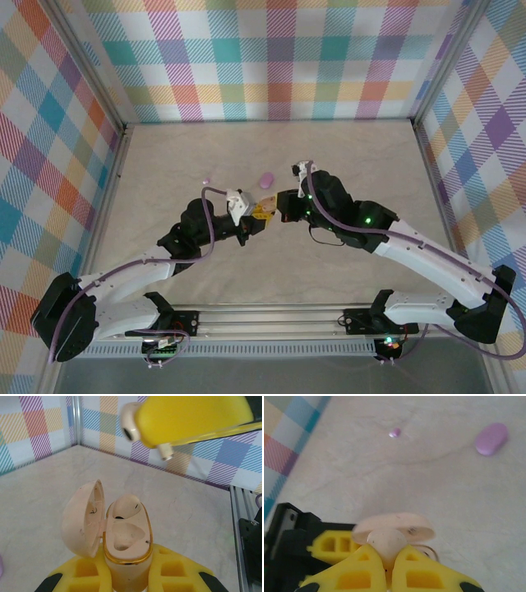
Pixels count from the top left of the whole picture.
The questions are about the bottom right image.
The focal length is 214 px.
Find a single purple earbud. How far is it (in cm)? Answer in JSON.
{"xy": [395, 432], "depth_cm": 50.0}
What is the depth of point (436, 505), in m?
0.389
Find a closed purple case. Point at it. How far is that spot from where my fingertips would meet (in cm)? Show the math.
Where the fingertips would meet: at (388, 559), depth: about 9.3 cm
Closed purple case: at (492, 439), depth: about 36.4 cm
Ahead = object depth - fingertip depth = 36.4 - 9.3 = 27.1 cm
Right of the fingertips: about 18.2 cm
Down from the fingertips: about -10.5 cm
Total distance = sqrt(ahead^2 + right^2 + down^2) = sqrt(27.1^2 + 18.2^2 + (-10.5)^2) = 34.3 cm
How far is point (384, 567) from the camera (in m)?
0.076
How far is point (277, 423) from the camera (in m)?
0.668
